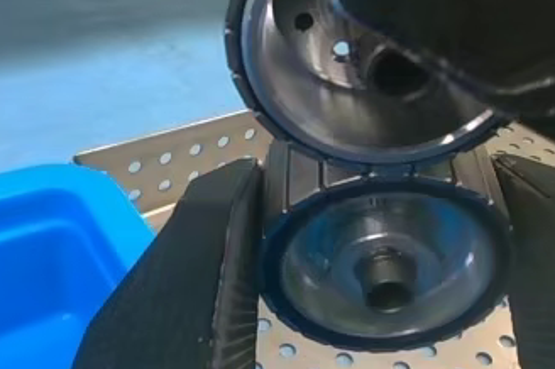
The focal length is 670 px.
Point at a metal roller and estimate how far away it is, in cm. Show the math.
Position in the image: (386, 259)
Opposite edges: (264, 243), (509, 254)
Span in pixels = sqrt((509 - 264)^2 + (254 - 243)^2) = 245 px
Physical span ≈ 3.1 cm
Depth = focal length * physical span / span in pixels = 670 * 3.1 / 245 = 8.5 cm
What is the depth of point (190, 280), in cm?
6.7
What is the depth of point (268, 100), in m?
0.077
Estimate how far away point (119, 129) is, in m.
0.361
